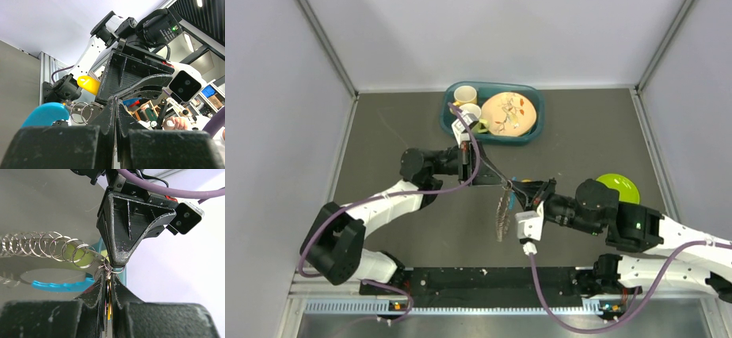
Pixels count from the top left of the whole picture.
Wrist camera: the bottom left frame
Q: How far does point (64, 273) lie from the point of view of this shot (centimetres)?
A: 49.3 centimetres
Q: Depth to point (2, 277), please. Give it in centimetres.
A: 32.9 centimetres
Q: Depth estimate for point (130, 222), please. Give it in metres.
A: 0.160 metres
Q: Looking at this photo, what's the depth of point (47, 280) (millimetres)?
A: 432 millimetres
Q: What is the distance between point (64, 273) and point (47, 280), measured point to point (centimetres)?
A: 7.0 centimetres
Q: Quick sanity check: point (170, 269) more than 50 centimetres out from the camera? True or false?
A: True
